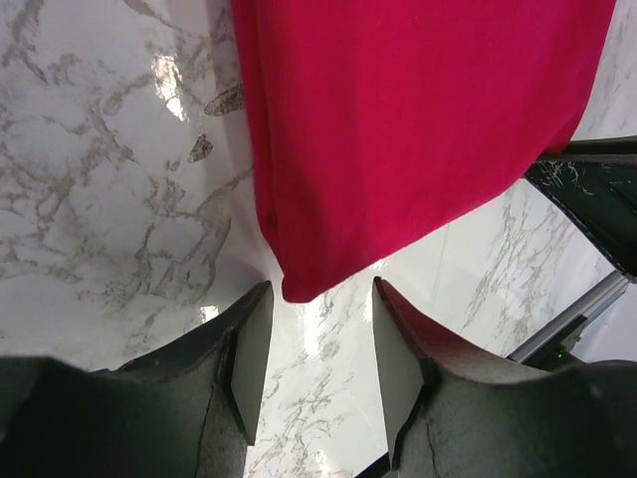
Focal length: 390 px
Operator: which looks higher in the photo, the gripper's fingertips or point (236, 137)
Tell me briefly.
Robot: In the photo, point (236, 137) appears higher than the gripper's fingertips.
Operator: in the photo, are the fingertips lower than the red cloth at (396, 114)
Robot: Yes.
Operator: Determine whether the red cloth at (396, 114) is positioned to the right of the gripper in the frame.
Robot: yes
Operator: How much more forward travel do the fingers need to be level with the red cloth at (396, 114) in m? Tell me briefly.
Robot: Approx. 0.033 m.
